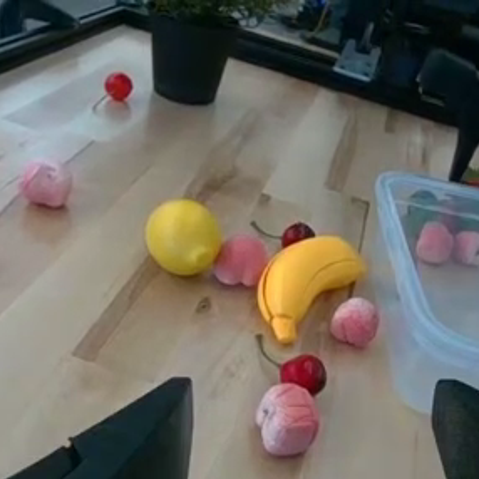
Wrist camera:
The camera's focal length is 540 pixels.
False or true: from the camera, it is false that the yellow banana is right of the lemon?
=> false
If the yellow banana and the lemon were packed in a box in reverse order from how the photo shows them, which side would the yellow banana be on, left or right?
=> left
